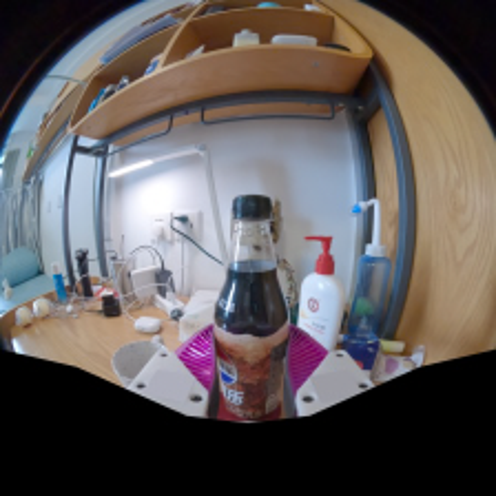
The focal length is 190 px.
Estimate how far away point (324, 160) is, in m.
0.444
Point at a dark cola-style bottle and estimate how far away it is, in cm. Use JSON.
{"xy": [251, 326], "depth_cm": 9.8}
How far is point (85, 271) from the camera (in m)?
0.420
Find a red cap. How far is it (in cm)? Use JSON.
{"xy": [324, 266], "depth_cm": 24.7}
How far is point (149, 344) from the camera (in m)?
0.210
